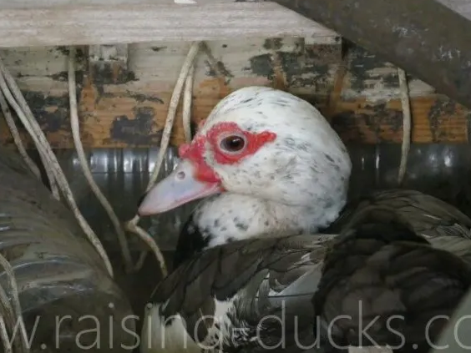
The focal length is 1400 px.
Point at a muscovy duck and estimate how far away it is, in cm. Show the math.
Location: (261, 212)
Edge pixels: (151, 296), (438, 199)
Size in pixels = sqrt((438 - 151)**2 + (296 - 199)**2) = 303 px
Physical size ~ 20.0 cm
Depth = focal length * physical size / size in pixels = 1400 * 20.0 / 303 = 92.4 cm
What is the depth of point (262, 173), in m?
0.939
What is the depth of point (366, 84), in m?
0.928
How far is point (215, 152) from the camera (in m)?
0.928
